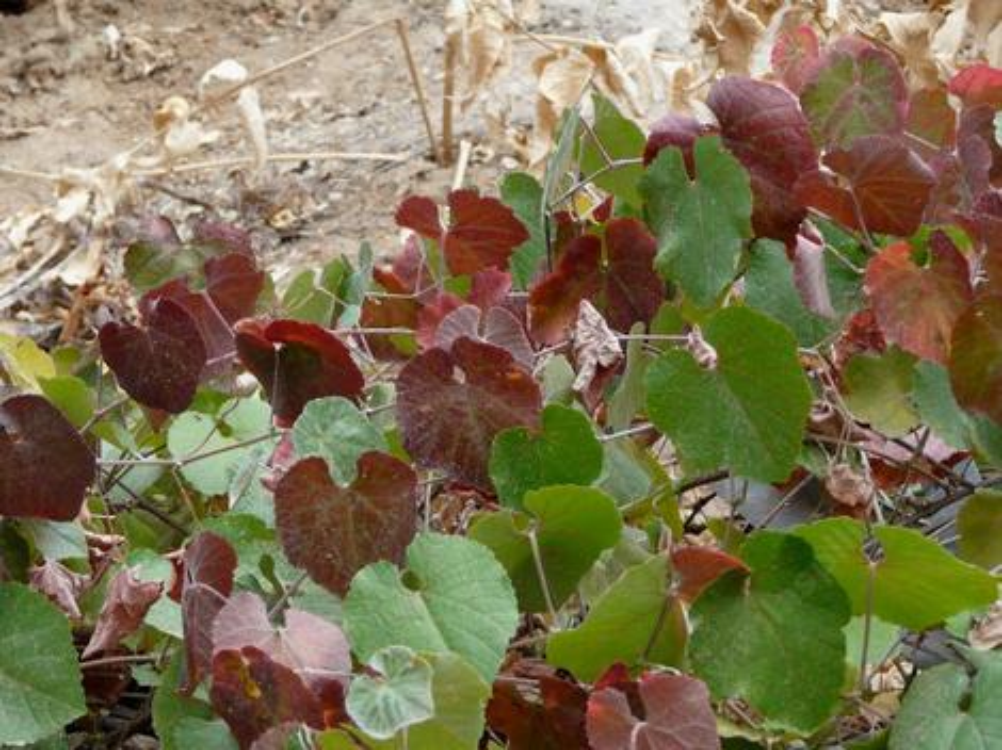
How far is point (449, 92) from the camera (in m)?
5.23
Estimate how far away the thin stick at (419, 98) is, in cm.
529.6
